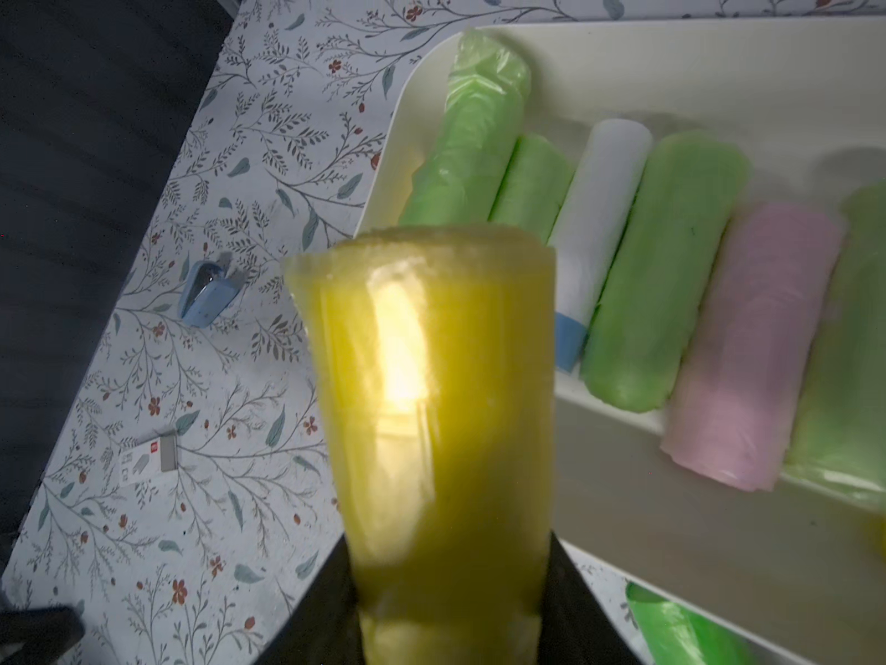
Which way the storage box seen at (848, 102) moves to reach the green roll seen at (697, 172), left or right in the image: left.
Looking at the image, the pink roll seen at (733, 400) is positioned relative to the storage box seen at (848, 102) in this vertical direction: down.
The answer for where the pink roll seen at (733, 400) is vertically in the image relative to the green roll seen at (697, 172) is down.
